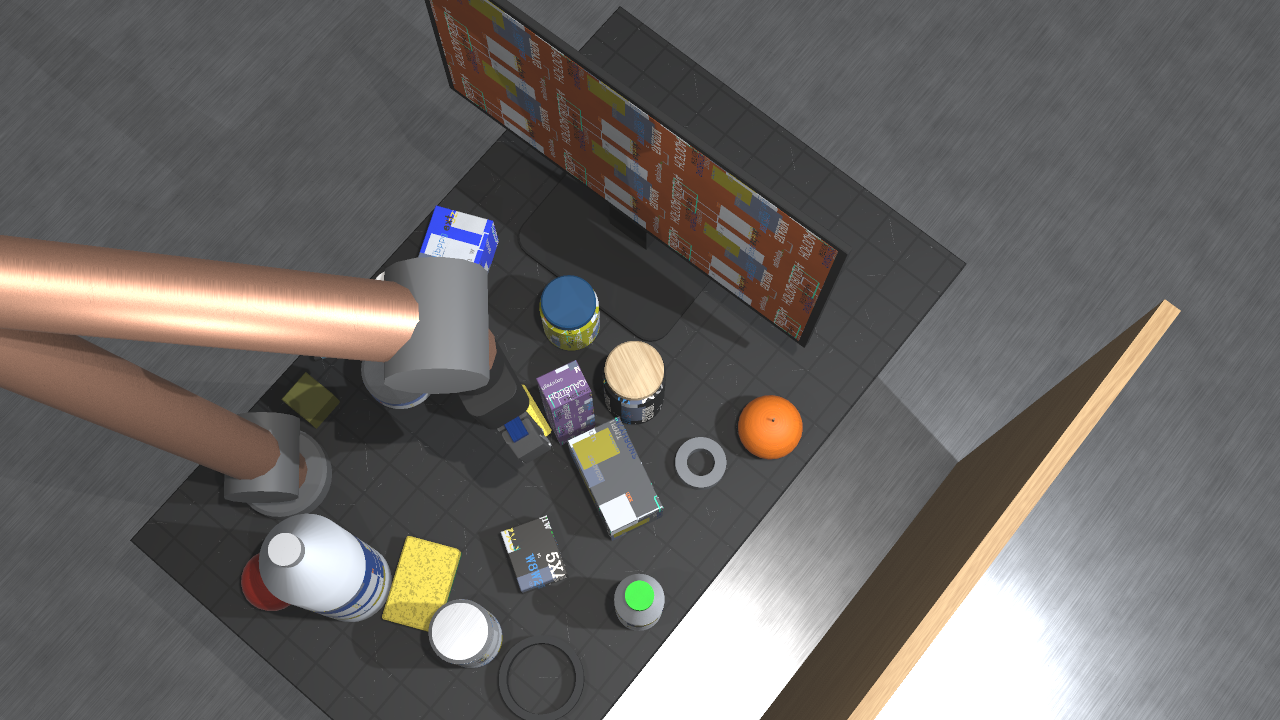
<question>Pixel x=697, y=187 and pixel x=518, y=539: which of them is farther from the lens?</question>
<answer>Pixel x=518, y=539.</answer>
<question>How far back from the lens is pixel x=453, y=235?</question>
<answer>5.1 ft.</answer>
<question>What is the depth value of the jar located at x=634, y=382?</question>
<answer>4.8 ft.</answer>
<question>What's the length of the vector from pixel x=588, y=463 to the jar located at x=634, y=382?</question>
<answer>0.4 ft.</answer>
